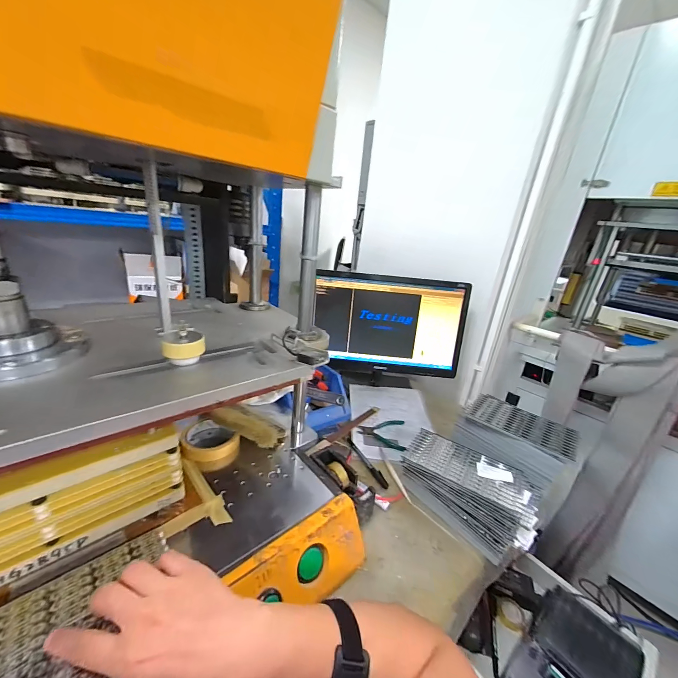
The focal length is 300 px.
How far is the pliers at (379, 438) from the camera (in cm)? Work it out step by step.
Edges: (358, 427), (406, 449)
Physical span parallel to the image plane ≈ 12.7 cm
Apparent span = sqrt((406 - 358)^2 + (449 - 427)^2) = 53 px
Depth = focal length * physical span / apparent span = 300 * 12.7 / 53 = 71.9 cm
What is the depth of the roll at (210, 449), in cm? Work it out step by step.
Edges: (180, 444), (240, 444)
Physical span parallel to the image plane ≈ 10.3 cm
Apparent span = 240 - 180 = 60 px
Depth = focal length * physical span / apparent span = 300 * 10.3 / 60 = 51.5 cm
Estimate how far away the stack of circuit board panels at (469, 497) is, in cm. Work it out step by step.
Edges: (412, 439), (533, 542)
Physical span parallel to the image plane ≈ 29.5 cm
Apparent span = sqrt((533 - 412)^2 + (542 - 439)^2) = 159 px
Depth = focal length * physical span / apparent span = 300 * 29.5 / 159 = 55.7 cm
